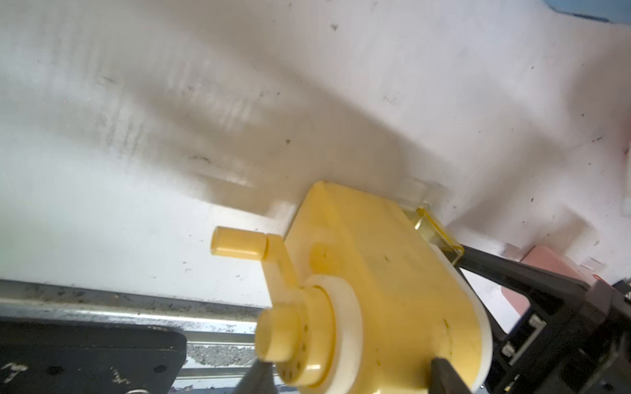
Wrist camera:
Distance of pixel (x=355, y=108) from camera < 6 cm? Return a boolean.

false

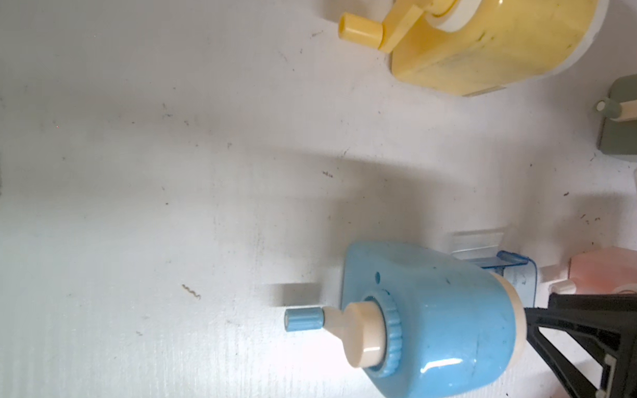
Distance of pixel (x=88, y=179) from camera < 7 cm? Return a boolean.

false

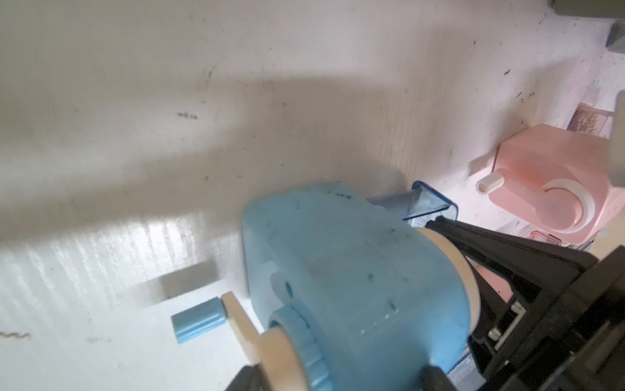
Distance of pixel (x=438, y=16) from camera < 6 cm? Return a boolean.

false

